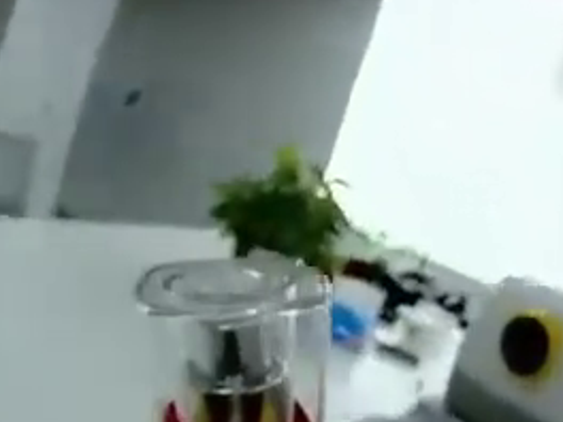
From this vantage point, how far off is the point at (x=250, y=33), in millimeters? 2854 mm.
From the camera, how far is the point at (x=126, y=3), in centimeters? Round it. 341 cm.
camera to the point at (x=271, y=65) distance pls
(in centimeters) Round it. 277 cm.
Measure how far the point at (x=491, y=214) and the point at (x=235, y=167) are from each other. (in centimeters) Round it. 155 cm.
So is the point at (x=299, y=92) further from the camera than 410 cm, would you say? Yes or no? No.
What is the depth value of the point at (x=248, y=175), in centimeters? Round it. 278 cm.
